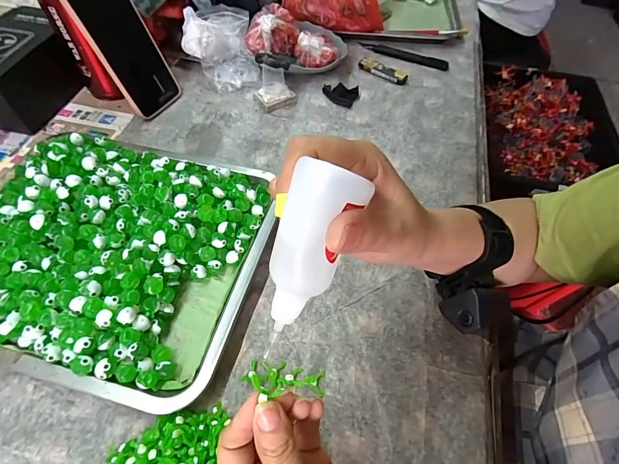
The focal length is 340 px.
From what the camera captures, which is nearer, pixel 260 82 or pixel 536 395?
pixel 536 395

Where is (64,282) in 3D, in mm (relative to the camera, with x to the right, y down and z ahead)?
(-215, 45, 297)

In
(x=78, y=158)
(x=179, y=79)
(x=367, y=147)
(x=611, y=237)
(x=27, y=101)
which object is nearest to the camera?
(x=367, y=147)

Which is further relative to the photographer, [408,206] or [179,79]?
[179,79]

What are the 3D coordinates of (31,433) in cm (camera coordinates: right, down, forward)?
(-21.6, 15.7, 25.8)

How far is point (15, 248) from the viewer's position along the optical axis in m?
0.312

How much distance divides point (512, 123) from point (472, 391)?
2.455 feet

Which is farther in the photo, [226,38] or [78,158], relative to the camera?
[226,38]

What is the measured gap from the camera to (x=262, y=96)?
19.41 inches

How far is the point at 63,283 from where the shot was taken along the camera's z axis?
297 mm

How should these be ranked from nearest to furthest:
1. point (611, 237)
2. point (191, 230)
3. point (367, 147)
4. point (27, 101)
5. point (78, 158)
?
point (367, 147), point (611, 237), point (191, 230), point (78, 158), point (27, 101)

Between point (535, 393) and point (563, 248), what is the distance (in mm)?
162

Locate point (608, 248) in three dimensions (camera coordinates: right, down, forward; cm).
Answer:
(21.7, 1.3, 24.9)

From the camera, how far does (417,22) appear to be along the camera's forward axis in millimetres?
656

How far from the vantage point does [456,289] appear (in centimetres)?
27.9

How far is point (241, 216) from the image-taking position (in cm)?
35.8

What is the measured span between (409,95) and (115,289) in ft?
1.507

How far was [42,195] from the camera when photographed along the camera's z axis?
0.337 m

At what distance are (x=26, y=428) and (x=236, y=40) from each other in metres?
0.518

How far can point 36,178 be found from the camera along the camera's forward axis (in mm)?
349

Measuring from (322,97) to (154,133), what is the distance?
9.43 inches

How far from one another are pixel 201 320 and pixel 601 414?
30.8 cm

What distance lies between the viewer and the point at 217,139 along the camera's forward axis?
1.502 ft
